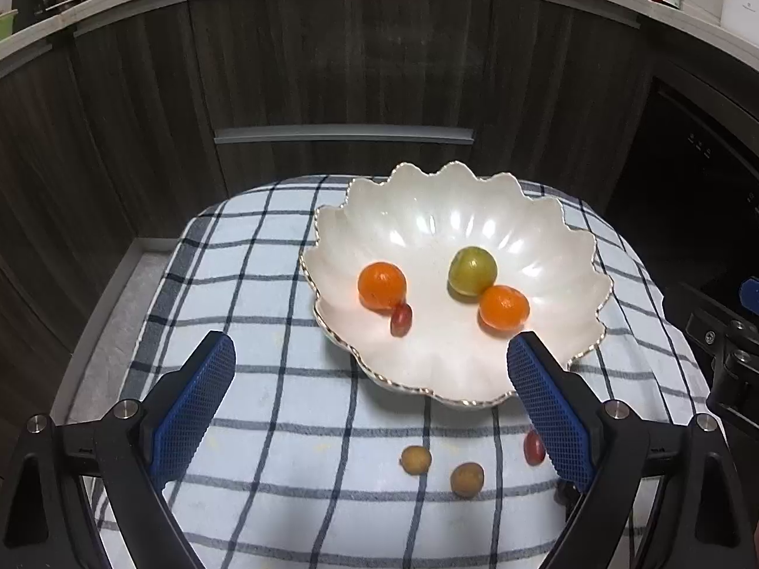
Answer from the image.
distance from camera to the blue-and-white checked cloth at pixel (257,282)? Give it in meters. Approx. 0.359 meters.
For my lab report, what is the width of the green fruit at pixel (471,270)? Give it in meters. Approx. 0.046 meters.
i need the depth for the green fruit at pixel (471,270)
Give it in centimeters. Approx. 31.8 centimeters.
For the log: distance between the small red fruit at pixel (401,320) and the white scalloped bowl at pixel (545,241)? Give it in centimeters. Approx. 18.3 centimeters.
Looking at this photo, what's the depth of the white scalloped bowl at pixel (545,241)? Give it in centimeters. Approx. 35.8 centimeters.
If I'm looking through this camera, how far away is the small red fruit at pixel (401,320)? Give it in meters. Approx. 0.307 meters.
